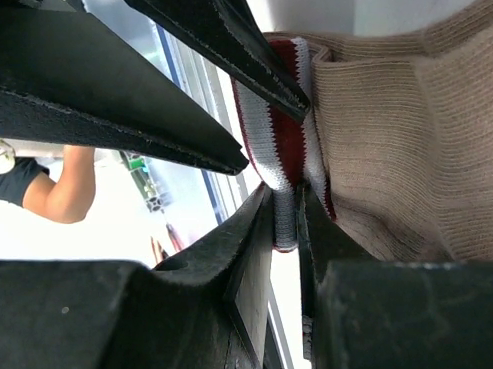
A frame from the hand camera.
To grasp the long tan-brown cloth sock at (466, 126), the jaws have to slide right.
